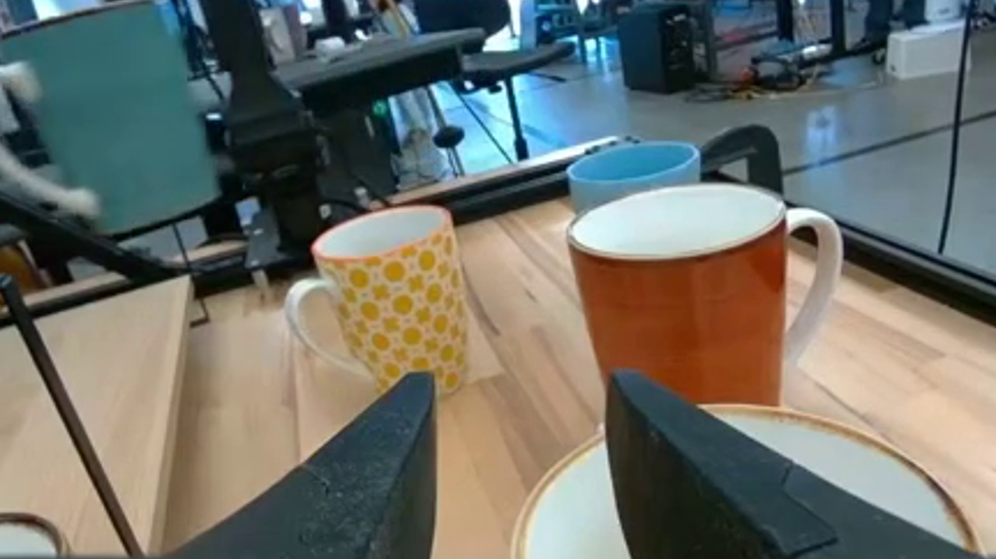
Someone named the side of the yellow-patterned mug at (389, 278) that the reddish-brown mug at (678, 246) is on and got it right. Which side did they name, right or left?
right

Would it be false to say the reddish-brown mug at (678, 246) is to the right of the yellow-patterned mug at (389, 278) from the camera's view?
no

